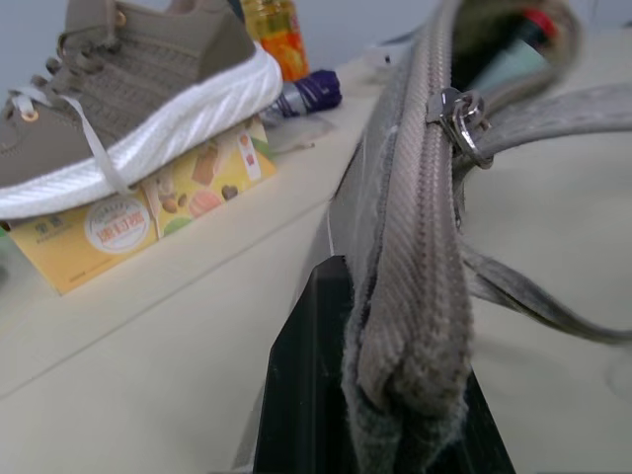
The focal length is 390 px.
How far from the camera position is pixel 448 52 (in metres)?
0.080

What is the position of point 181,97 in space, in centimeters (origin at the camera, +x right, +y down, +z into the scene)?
(-9.7, -10.3, 28.4)

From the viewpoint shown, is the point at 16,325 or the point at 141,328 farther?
the point at 16,325

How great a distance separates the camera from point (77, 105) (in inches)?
9.74

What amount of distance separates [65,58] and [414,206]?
28.9 centimetres

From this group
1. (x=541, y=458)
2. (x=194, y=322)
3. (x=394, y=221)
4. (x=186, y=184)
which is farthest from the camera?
(x=186, y=184)

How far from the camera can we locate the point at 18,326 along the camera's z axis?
265 mm

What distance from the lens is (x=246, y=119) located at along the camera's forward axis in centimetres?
33.2

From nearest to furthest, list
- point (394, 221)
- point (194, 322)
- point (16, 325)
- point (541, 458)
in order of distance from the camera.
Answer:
point (394, 221) → point (541, 458) → point (194, 322) → point (16, 325)

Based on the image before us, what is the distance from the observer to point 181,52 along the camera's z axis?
0.921ft

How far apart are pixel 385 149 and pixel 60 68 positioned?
10.81 inches

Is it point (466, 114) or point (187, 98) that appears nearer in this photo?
point (466, 114)

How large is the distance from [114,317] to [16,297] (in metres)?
0.115

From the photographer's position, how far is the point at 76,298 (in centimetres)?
27.8

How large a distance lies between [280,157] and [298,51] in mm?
237

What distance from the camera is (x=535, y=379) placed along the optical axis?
0.433ft

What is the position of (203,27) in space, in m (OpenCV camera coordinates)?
(-0.083, -0.159, 0.291)

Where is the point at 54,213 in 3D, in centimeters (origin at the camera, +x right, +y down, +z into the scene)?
(-16.6, -1.6, 24.9)

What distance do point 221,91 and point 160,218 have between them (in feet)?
0.370

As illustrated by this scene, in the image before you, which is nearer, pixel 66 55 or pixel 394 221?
pixel 394 221

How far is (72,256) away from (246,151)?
0.534 feet

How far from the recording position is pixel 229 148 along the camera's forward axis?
34.1 cm

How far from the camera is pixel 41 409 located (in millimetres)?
194
